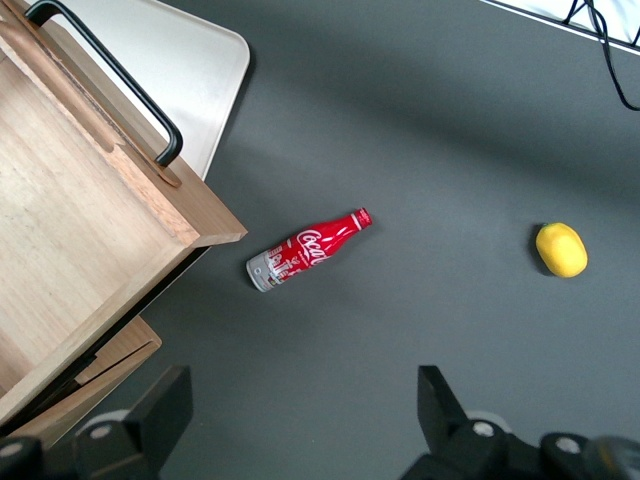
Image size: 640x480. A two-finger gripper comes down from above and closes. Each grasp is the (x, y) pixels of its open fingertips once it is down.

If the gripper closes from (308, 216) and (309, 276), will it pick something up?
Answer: Yes

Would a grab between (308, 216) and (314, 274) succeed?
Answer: Yes

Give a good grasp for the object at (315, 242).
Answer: [[306, 277], [307, 216]]

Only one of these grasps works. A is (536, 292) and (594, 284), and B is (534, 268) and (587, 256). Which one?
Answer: B

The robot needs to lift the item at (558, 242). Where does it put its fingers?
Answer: [[549, 277], [571, 224]]

